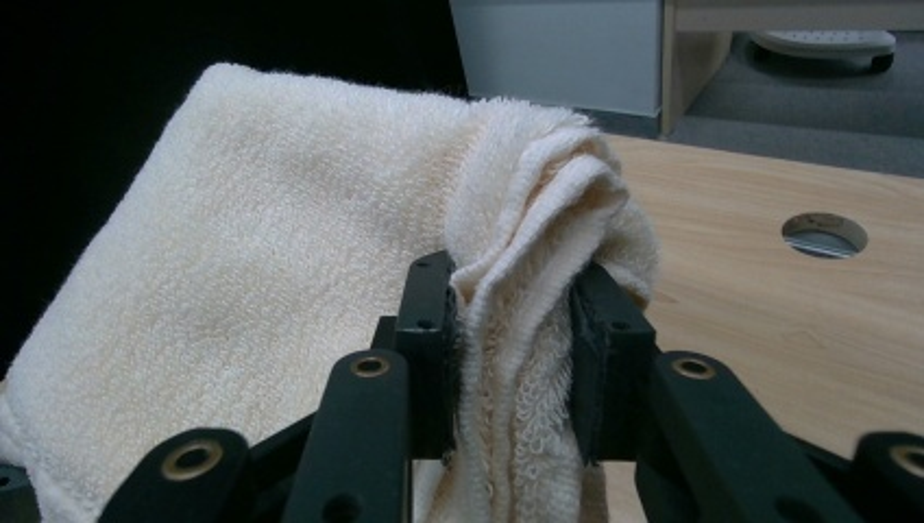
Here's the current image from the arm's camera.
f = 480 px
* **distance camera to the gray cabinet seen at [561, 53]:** 1453 mm
